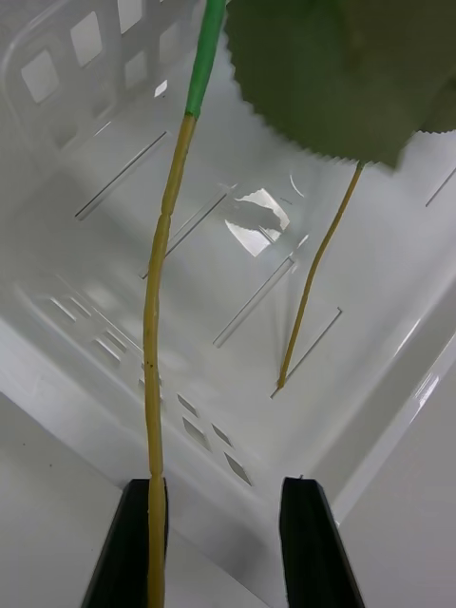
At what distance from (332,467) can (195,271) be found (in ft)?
0.49

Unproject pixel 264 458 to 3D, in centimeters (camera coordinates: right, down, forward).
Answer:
(2.4, 9.7, 23.3)

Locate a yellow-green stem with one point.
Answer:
(157, 380)

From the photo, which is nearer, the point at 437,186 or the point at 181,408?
the point at 181,408

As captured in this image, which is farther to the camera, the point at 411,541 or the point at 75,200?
the point at 411,541

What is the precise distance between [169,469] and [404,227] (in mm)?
238

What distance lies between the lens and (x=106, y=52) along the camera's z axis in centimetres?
17.4

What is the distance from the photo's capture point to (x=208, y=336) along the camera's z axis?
0.23 metres

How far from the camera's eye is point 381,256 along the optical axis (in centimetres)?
26.0

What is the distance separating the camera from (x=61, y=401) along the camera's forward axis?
105 millimetres

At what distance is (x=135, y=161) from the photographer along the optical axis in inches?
8.73

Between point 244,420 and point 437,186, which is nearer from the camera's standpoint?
point 244,420

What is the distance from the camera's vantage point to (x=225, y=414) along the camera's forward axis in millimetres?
227

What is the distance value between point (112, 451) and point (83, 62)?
166mm

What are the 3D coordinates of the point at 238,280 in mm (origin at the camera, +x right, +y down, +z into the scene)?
(8, -15, 234)

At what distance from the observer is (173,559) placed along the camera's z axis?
22.8 centimetres

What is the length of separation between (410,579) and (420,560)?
0.051 ft

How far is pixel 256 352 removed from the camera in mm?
235
